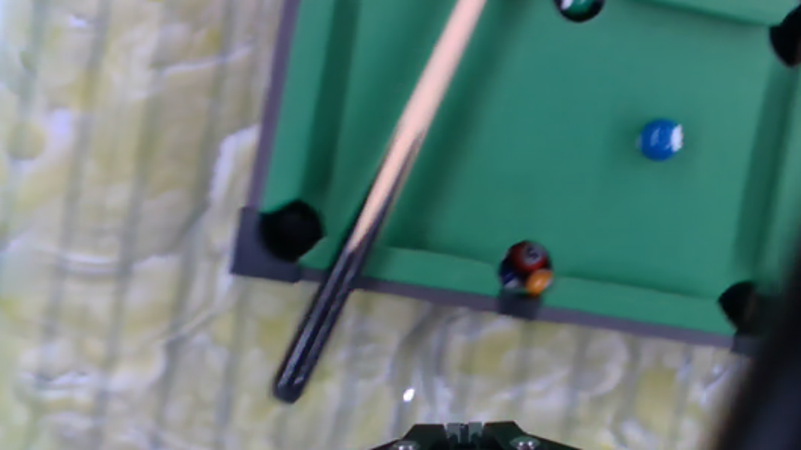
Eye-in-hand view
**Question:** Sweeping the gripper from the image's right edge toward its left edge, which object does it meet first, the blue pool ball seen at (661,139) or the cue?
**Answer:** the blue pool ball

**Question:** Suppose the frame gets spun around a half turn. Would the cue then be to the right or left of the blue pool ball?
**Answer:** right

